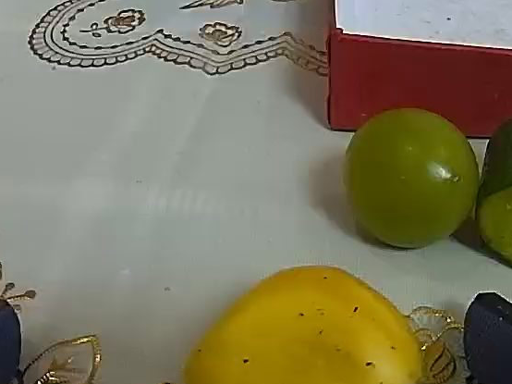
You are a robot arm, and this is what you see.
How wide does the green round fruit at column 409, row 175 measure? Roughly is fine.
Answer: around 0.03m
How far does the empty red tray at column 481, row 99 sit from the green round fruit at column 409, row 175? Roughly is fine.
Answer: around 0.06m
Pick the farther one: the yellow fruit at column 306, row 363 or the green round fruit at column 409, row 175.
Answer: the green round fruit
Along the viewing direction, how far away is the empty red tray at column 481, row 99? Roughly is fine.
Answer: around 0.20m
